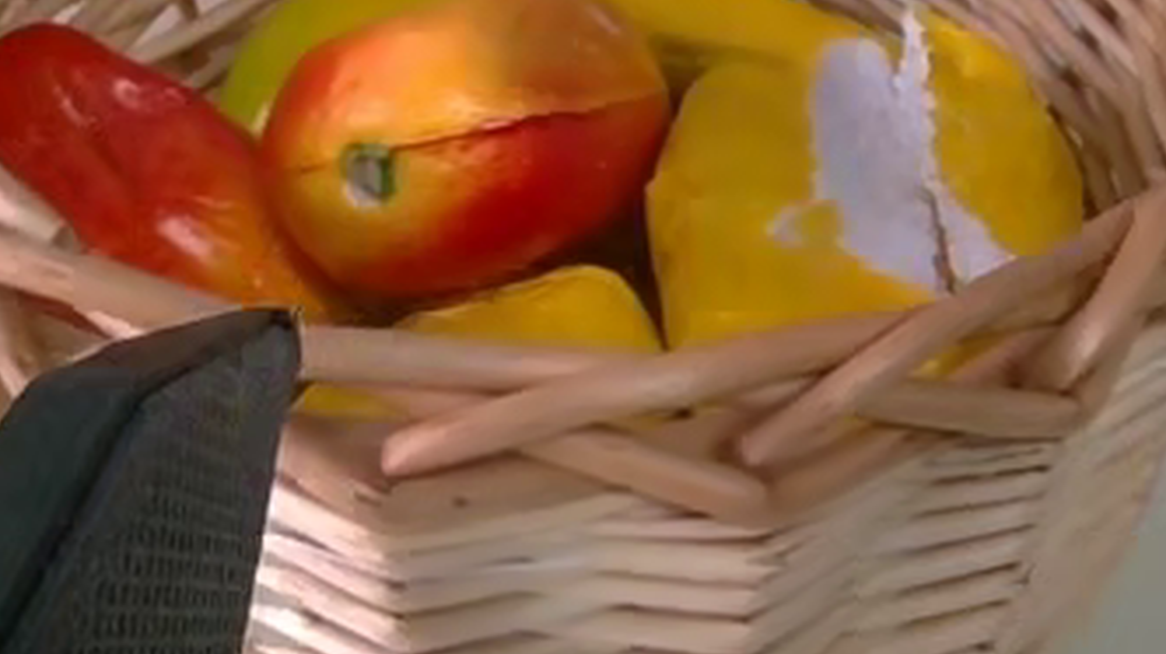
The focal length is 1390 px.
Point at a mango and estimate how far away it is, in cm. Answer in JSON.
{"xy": [467, 141], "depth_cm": 20.3}
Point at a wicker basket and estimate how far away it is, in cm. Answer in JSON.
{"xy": [670, 610], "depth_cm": 14.0}
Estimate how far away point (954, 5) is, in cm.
25.4
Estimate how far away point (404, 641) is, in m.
0.14
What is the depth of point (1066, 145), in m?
0.22
